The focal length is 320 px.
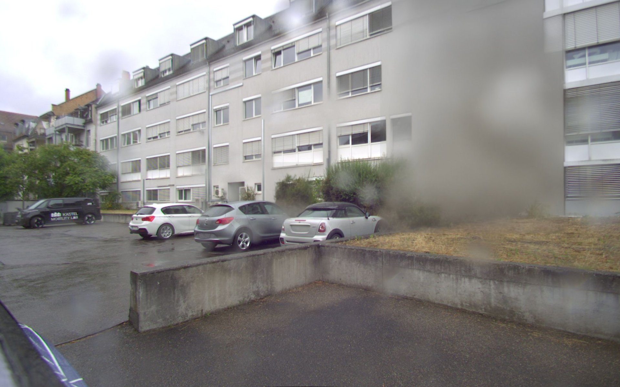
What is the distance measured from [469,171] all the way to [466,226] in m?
7.15

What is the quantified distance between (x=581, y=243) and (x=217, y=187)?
2363cm

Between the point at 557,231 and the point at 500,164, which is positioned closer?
the point at 557,231

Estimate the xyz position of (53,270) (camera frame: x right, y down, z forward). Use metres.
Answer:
(-5.72, 1.72, 7.33)

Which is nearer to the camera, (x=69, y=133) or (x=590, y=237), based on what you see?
(x=590, y=237)

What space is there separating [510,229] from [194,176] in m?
24.4

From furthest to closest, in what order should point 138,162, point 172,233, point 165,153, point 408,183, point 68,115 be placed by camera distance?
point 68,115 → point 138,162 → point 165,153 → point 408,183 → point 172,233

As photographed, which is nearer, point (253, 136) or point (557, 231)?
point (557, 231)

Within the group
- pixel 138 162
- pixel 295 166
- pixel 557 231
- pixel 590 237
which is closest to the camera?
pixel 590 237

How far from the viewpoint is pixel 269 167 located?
74.1 ft

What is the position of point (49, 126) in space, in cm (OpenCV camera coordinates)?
(-3585, -904, 4516)

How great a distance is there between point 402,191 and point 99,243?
13872 millimetres

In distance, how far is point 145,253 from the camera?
12428 mm

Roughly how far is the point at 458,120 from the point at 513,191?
13.2ft

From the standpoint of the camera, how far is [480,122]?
14.9 metres

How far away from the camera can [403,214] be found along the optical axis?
42.2 feet

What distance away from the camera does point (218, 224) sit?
363 inches

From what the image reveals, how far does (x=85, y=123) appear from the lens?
40.1 metres

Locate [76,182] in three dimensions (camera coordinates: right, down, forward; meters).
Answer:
(-21.41, -0.88, 30.10)

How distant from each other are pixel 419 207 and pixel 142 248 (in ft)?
40.9

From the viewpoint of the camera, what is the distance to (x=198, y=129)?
26.5 meters

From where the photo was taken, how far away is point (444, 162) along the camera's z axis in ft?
51.9

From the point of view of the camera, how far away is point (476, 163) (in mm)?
14993
